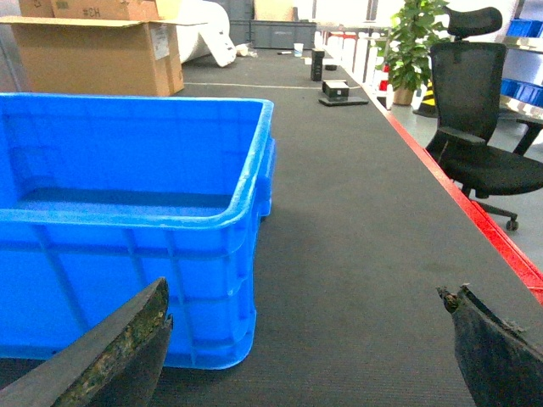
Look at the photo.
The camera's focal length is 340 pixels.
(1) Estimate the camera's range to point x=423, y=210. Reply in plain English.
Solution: Point x=423, y=210 has a depth from the camera of 57.6 centimetres.
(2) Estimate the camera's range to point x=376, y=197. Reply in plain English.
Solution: Point x=376, y=197 has a depth from the camera of 61.4 centimetres.
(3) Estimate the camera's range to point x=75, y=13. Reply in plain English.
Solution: Point x=75, y=13 has a depth from the camera of 103.6 centimetres.
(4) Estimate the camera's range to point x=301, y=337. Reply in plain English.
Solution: Point x=301, y=337 has a depth from the camera of 34.3 centimetres.
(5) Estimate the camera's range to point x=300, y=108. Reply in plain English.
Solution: Point x=300, y=108 has a depth from the camera of 110.4 centimetres.
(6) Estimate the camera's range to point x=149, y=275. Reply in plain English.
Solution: Point x=149, y=275 has a depth from the camera of 24.6 centimetres.
